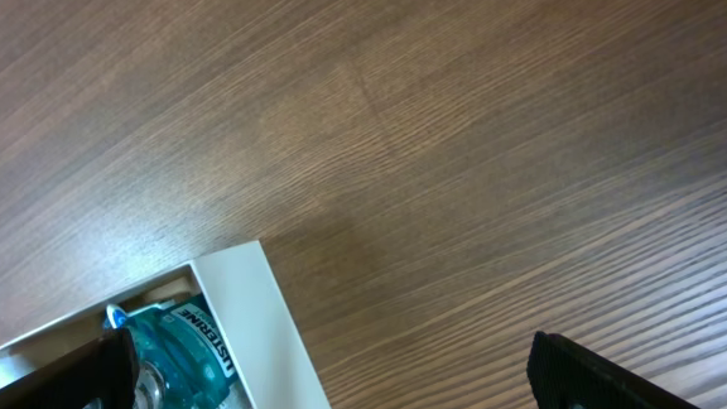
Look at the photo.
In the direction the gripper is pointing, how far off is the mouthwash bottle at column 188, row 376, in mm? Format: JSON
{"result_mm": 97}
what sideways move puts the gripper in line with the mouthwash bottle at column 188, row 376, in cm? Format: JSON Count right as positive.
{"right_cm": -8.9}
